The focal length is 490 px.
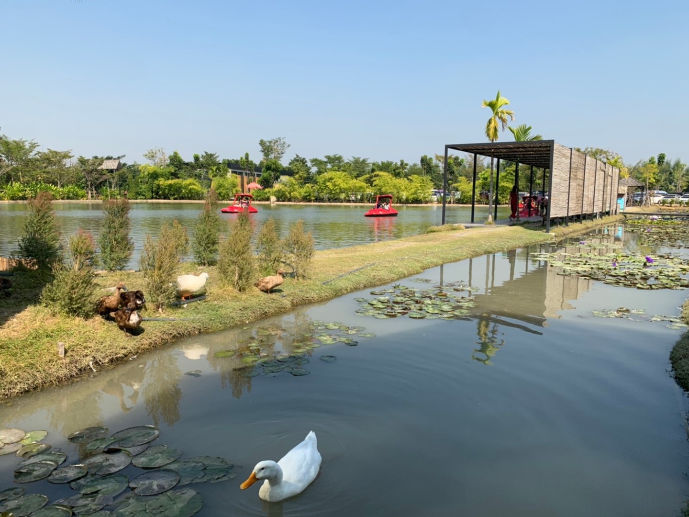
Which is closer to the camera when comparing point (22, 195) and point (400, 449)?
point (400, 449)

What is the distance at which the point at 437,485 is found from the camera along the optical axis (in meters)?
3.58

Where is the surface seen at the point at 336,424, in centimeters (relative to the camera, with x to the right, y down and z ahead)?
(-7, 148, 440)

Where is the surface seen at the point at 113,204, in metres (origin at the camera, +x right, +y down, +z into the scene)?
(-4.55, -1.07, 9.72)

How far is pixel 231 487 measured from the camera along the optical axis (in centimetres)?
350

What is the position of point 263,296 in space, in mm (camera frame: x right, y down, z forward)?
(-1356, 632, 8305)

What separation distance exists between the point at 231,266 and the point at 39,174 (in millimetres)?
53009

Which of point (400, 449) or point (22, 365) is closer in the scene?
point (400, 449)

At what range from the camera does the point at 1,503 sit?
3.22 m

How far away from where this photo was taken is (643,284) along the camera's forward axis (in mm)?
10531

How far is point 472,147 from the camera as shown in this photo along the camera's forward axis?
21078 millimetres

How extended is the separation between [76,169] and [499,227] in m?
51.5

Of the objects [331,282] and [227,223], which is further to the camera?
[227,223]

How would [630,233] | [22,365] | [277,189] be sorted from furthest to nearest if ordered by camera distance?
[277,189], [630,233], [22,365]

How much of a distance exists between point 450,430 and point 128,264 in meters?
10.3

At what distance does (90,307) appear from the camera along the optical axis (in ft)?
20.1

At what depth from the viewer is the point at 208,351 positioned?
624 centimetres

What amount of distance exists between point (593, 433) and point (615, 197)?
38.0m

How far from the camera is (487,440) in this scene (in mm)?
4160

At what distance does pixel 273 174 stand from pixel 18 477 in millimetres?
65495

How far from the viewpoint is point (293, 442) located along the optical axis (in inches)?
161

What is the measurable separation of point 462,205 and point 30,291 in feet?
187

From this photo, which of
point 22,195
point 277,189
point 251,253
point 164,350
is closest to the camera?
point 164,350
